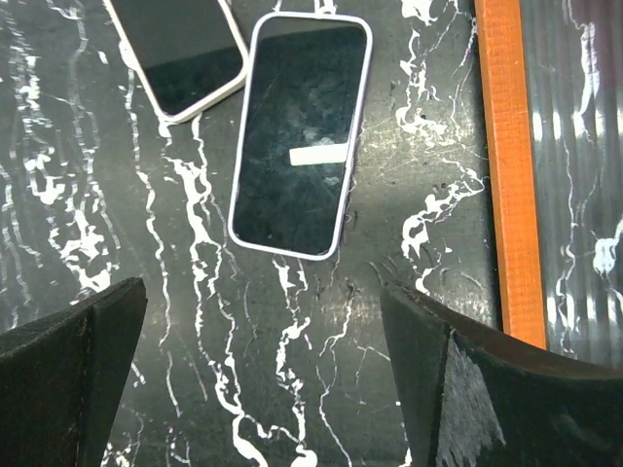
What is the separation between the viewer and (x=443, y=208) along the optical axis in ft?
0.881

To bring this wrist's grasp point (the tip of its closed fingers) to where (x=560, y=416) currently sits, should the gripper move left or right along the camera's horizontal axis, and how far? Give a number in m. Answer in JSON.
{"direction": "right", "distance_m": 0.051}

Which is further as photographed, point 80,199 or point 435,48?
point 80,199

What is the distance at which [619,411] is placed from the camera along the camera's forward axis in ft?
0.169

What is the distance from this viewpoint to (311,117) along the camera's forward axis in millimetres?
267

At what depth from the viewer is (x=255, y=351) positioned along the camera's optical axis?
306 mm

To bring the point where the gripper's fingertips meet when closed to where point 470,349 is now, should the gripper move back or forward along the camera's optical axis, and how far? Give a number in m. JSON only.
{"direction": "back", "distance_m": 0.064}

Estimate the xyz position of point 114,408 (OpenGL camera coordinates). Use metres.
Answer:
(-0.058, -0.052, -0.120)

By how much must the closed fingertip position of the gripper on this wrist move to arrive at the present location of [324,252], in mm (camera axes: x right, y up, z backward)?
(26, 7, -126)

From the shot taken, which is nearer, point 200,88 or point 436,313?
point 436,313

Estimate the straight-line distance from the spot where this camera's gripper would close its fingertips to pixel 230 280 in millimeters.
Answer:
161

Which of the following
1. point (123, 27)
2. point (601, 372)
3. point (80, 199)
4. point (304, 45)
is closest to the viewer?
point (601, 372)

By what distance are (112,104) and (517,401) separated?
1.064 ft

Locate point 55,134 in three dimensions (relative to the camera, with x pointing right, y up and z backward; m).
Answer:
(-0.202, 0.078, -0.319)

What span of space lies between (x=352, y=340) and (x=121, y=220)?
195 millimetres

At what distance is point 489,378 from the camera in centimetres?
7.6

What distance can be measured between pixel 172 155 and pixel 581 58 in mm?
255

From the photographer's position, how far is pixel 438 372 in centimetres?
9.9

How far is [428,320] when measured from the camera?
0.105 m

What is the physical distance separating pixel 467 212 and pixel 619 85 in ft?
0.322

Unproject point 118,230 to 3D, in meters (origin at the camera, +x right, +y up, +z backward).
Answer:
(-0.150, 0.003, -0.317)

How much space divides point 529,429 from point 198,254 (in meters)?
0.268

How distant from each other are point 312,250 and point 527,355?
0.199 metres

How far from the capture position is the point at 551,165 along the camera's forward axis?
24.1 centimetres

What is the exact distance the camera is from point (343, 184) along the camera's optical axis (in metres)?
0.268

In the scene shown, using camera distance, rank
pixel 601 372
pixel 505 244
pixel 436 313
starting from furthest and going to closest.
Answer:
pixel 505 244 → pixel 436 313 → pixel 601 372

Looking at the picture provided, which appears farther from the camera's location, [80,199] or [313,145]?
[80,199]
